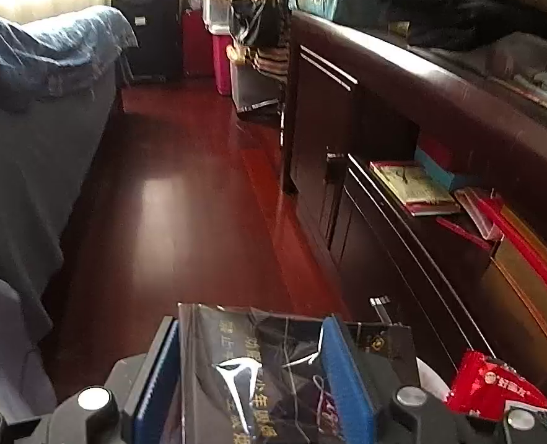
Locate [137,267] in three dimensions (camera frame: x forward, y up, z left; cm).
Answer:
(100.0, -12.6, 37.5)

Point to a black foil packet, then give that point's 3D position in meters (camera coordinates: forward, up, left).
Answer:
[258,394], at (0.102, -0.050, 0.004)

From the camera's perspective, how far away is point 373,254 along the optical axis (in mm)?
720

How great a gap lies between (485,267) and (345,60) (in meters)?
0.493

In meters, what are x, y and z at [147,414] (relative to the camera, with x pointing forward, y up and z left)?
(0.074, -0.043, 0.028)

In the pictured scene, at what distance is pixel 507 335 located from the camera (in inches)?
16.83

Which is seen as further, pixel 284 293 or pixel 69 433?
pixel 284 293

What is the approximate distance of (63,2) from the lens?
209.4cm

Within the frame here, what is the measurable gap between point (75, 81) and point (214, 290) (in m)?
0.682

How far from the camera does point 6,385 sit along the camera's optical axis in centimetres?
24.0

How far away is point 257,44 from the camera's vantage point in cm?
141.2

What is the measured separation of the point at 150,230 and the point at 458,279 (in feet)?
2.991

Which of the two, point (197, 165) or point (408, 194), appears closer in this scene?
point (408, 194)

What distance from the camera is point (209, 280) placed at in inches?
39.13

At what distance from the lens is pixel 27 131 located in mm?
619

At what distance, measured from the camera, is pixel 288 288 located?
3.252 ft

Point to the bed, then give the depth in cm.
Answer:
[4,165], 52.3 cm

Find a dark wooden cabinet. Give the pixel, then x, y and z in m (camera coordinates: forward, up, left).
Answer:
(470, 165), at (0.429, 0.072, -0.248)

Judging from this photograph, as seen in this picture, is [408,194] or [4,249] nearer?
[4,249]

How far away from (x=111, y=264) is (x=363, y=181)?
0.710 m

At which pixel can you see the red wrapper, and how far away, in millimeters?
(487, 383), 167 millimeters
